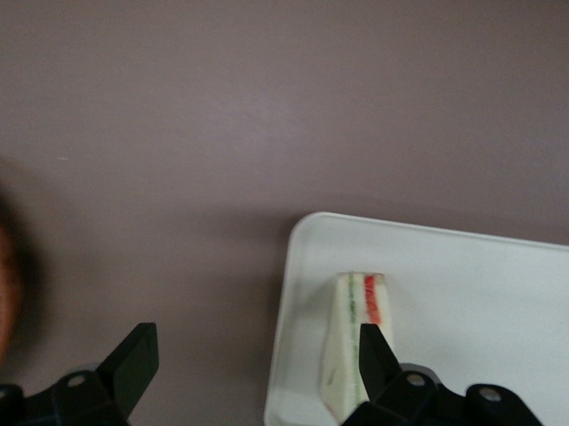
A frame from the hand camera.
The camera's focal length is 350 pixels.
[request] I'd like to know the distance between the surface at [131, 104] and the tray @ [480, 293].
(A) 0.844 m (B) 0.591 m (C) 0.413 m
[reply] (C) 0.413 m
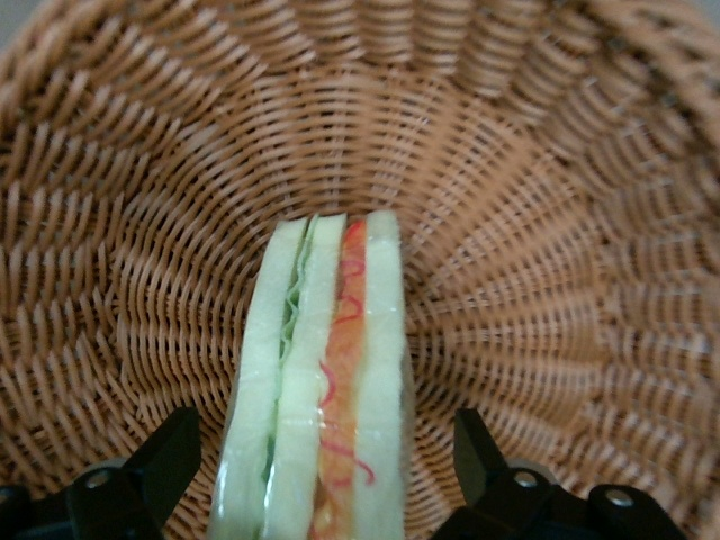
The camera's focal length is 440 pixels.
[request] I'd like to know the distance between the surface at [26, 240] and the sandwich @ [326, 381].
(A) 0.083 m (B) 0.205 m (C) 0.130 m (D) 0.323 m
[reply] (C) 0.130 m
